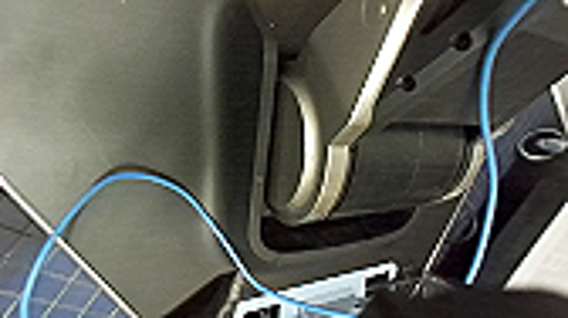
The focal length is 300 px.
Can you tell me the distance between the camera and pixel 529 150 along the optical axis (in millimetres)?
1072

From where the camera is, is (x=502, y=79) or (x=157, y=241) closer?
(x=502, y=79)

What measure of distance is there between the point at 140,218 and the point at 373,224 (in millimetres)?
242

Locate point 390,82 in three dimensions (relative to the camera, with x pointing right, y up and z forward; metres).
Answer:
(0.061, 0.047, 0.167)

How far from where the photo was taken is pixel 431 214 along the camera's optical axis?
0.393 m

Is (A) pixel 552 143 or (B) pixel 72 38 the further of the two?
(A) pixel 552 143

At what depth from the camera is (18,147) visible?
19.1 cm

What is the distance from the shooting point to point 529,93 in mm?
197

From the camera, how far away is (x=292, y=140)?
214 mm

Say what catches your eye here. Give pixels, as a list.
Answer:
- blue cable (204,214)

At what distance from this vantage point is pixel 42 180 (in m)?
0.199

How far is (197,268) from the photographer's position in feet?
0.862

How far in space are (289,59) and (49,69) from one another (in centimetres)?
19.3

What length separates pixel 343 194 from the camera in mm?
208

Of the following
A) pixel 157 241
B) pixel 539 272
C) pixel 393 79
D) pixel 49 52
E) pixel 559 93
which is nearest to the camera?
pixel 393 79

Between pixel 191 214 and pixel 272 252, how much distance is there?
3.01 inches

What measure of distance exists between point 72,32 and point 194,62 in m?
0.079

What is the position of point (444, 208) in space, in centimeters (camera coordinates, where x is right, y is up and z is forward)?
(22.1, -5.5, 40.3)
